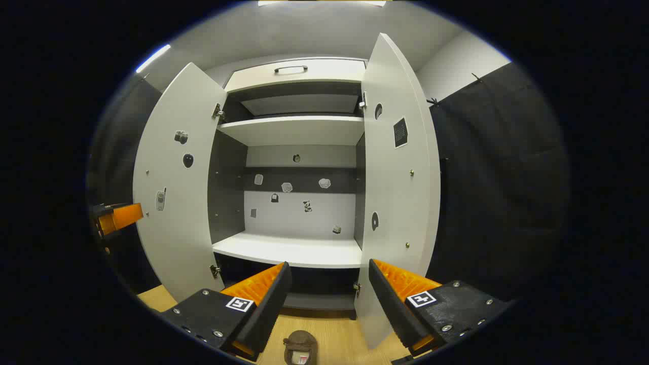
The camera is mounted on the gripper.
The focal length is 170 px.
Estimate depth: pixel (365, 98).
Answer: 389 mm
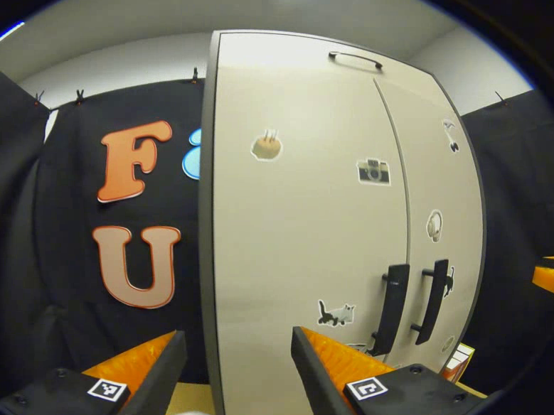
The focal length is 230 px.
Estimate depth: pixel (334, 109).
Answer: 345 mm
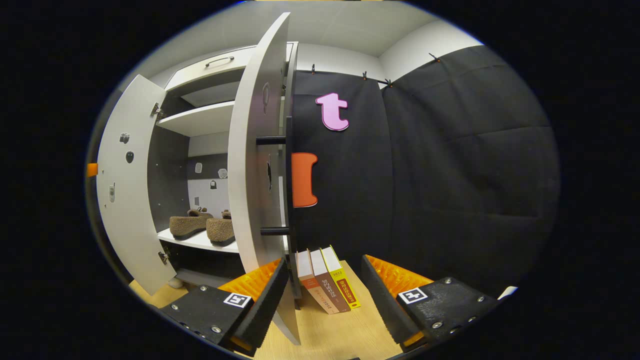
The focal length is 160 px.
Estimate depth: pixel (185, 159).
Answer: 549 mm
